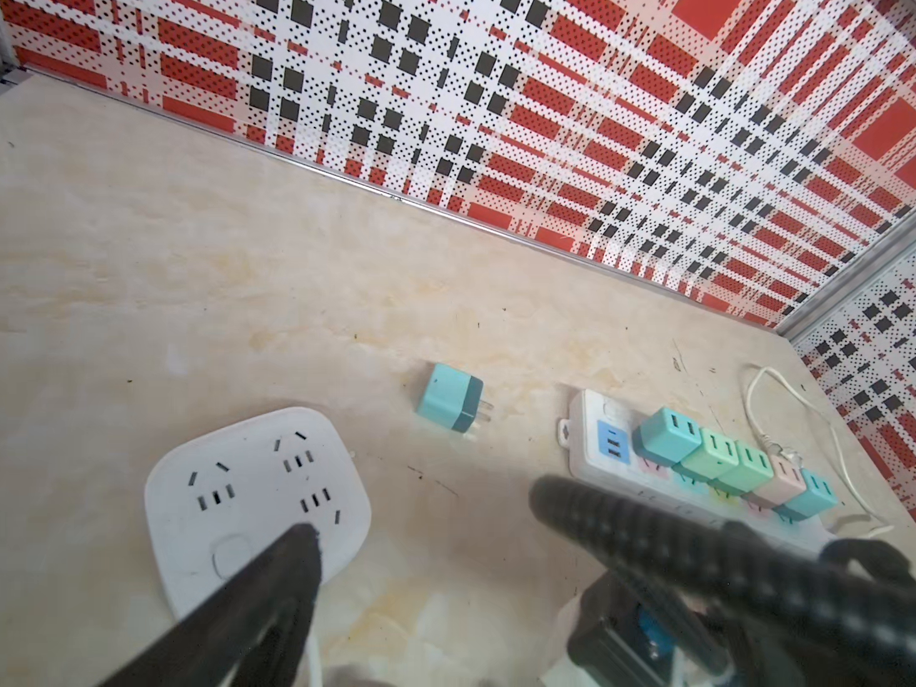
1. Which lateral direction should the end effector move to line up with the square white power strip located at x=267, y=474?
left
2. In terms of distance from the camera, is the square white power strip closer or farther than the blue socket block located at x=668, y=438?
closer
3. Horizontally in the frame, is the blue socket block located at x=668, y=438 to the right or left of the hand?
right
